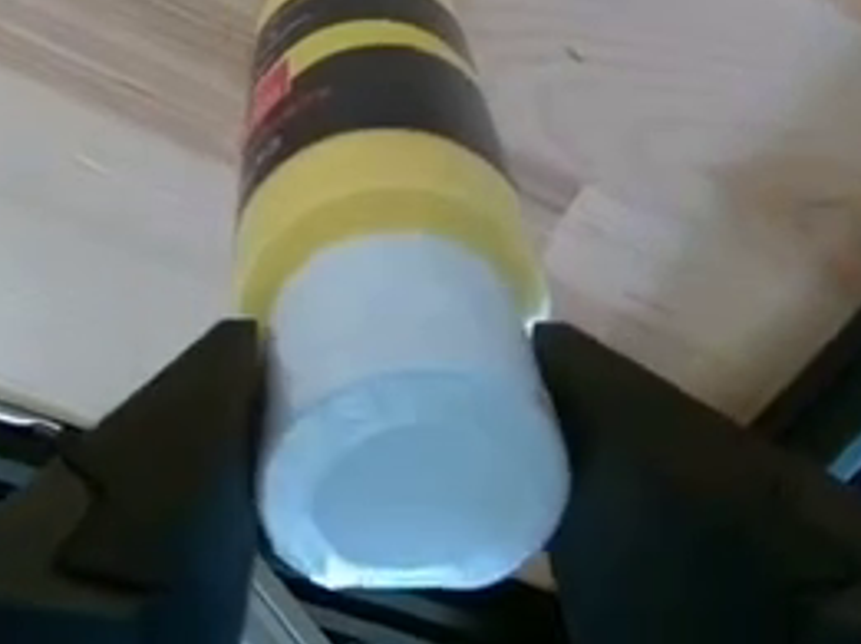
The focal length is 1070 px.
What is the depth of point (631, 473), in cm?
7.9
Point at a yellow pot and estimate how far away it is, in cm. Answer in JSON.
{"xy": [371, 246], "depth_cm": 10.0}
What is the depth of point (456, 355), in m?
0.088
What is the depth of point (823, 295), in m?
0.205
